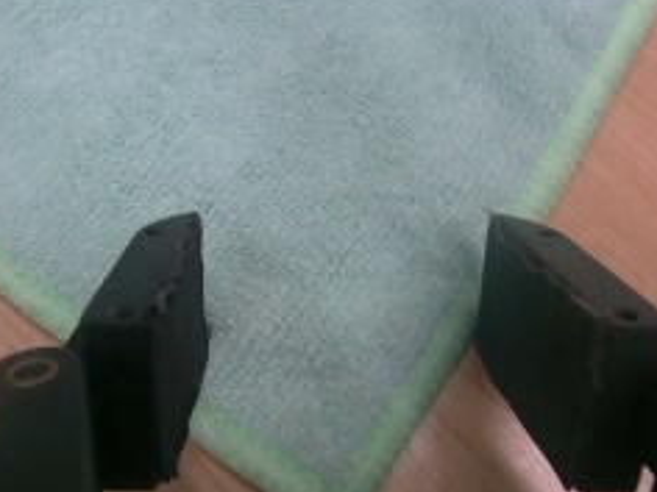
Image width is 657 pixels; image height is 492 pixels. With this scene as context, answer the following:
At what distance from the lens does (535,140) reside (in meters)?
0.126

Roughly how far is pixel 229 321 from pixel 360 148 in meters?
0.044

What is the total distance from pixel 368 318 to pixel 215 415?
0.105ft

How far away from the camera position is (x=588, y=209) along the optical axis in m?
0.122

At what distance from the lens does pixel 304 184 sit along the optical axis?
0.120 m

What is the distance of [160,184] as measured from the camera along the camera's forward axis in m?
0.119

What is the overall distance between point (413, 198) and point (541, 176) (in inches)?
1.05

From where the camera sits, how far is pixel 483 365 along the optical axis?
0.359 ft

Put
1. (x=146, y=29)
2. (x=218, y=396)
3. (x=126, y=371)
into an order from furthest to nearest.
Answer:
(x=146, y=29)
(x=218, y=396)
(x=126, y=371)

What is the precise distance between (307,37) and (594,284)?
3.37 inches

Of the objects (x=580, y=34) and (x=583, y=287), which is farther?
(x=580, y=34)

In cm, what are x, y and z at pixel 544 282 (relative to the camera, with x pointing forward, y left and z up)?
(7.8, -2.7, -0.4)

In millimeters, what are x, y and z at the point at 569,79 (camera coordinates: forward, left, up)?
(132, -52, 36)

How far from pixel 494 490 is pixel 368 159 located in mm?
64

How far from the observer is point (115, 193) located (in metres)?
0.118

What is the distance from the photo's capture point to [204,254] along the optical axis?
114mm

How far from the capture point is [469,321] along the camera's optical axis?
11.2 centimetres

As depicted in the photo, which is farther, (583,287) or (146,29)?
(146,29)

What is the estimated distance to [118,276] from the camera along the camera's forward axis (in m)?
0.074

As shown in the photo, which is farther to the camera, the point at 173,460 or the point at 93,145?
the point at 93,145

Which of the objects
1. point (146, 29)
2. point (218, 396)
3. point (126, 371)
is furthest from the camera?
point (146, 29)

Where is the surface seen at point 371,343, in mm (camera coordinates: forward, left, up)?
(110, -8, -17)

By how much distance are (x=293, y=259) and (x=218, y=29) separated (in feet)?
0.188
